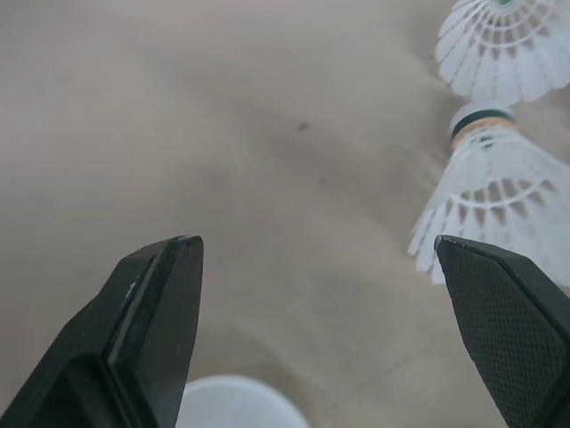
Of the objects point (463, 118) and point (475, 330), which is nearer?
point (475, 330)

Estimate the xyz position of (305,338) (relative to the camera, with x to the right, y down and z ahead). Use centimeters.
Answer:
(0.7, 4.8, 13.7)

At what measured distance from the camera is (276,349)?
13.4 cm

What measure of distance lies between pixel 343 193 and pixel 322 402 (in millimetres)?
87

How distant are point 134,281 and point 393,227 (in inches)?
4.70

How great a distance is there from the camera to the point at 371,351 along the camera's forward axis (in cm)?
13.5

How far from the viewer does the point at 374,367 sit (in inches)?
5.23

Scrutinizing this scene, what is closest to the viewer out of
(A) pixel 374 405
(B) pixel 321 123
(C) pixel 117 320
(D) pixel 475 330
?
(C) pixel 117 320

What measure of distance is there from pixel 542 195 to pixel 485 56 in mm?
90

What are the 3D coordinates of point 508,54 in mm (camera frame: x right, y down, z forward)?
(122, -88, 189)

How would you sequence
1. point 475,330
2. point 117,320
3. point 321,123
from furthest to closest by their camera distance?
1. point 321,123
2. point 475,330
3. point 117,320

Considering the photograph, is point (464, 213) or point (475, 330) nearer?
point (475, 330)

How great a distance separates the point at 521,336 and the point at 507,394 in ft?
0.045

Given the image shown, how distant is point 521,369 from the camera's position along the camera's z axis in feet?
0.212

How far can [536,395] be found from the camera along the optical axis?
6.1 centimetres

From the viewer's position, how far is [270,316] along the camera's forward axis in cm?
13.9

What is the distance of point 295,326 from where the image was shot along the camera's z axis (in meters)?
0.138

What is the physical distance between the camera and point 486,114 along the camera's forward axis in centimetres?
16.7

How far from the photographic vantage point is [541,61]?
18.6cm

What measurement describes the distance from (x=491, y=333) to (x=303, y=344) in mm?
77

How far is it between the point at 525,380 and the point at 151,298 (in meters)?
0.071

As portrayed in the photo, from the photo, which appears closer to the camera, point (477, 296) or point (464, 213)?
point (477, 296)

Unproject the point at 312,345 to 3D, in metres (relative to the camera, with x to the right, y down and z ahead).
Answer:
(0.010, 0.051, 0.136)
